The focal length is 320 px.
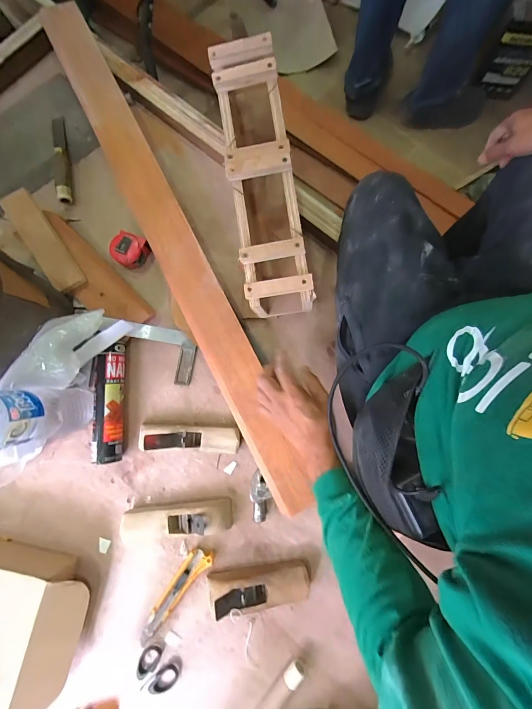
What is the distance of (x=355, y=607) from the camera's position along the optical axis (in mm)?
331

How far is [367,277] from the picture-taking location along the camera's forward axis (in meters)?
0.472

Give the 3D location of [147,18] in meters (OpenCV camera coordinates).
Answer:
(-0.326, -0.941, 0.860)

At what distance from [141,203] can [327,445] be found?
55.1cm

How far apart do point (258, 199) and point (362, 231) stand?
217 millimetres

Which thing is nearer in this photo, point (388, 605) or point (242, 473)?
point (388, 605)

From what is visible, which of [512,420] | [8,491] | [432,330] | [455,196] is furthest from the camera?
[455,196]

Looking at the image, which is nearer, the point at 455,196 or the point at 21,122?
the point at 21,122

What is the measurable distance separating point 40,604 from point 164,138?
0.863 meters

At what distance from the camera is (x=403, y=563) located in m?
0.339

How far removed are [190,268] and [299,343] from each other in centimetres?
24.7

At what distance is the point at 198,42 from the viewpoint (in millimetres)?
958

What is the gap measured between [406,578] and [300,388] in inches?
9.84

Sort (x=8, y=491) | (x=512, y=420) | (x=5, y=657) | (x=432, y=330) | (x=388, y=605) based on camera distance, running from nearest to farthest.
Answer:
(x=512, y=420)
(x=388, y=605)
(x=432, y=330)
(x=5, y=657)
(x=8, y=491)

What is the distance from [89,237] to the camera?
648 millimetres

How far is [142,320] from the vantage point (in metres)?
0.607

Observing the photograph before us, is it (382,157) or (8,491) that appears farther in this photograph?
(382,157)

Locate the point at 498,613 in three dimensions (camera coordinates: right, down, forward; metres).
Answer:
(0.096, 0.106, 0.130)

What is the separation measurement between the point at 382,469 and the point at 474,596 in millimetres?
203

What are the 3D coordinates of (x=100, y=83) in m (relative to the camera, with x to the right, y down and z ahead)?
(-0.320, -0.536, 0.620)

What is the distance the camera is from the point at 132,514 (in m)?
0.567

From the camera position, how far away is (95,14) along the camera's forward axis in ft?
3.157

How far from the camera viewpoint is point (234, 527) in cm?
59.9
